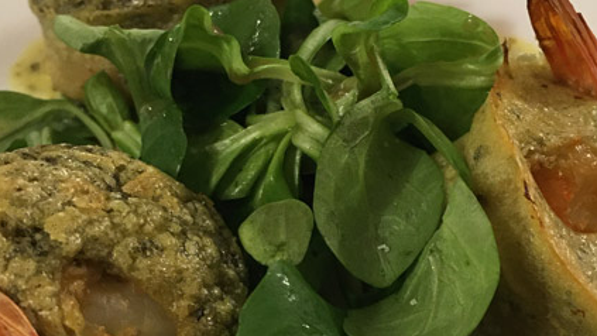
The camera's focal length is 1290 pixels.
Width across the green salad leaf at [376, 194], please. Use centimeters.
Around 2.4 centimeters, I'd say.
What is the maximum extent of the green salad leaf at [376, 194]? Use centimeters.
About 3.5 centimeters.
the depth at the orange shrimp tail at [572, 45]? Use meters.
That's 0.244 meters.
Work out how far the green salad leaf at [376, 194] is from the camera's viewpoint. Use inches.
About 9.5 inches from the camera.
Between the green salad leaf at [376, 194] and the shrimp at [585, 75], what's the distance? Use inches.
It comes to 1.8 inches.
